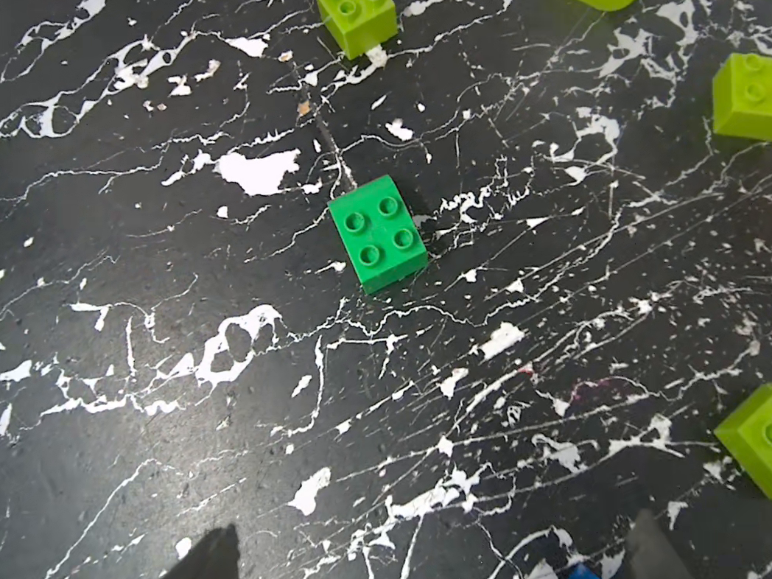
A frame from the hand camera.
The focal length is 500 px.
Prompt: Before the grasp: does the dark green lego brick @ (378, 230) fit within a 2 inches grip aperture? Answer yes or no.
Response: Yes

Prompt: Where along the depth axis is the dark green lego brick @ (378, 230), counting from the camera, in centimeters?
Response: Somewhere near 21.7 centimeters.

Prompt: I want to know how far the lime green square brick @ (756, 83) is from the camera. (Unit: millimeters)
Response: 235 millimeters, roughly.

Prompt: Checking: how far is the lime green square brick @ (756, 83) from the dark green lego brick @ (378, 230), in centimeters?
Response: roughly 19.0 centimeters

